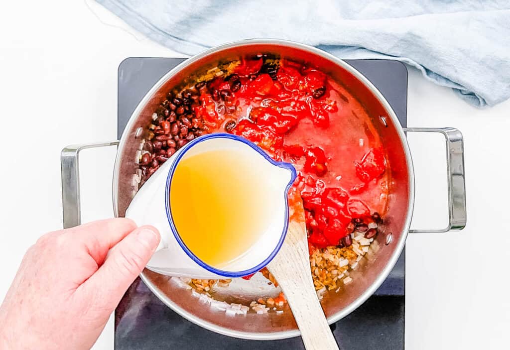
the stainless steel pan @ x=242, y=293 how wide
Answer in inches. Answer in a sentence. My estimate is 10.2 inches.
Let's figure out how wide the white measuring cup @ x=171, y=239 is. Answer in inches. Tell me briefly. Probably around 4.4 inches.
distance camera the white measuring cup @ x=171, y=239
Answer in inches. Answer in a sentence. It's about 22.9 inches away.
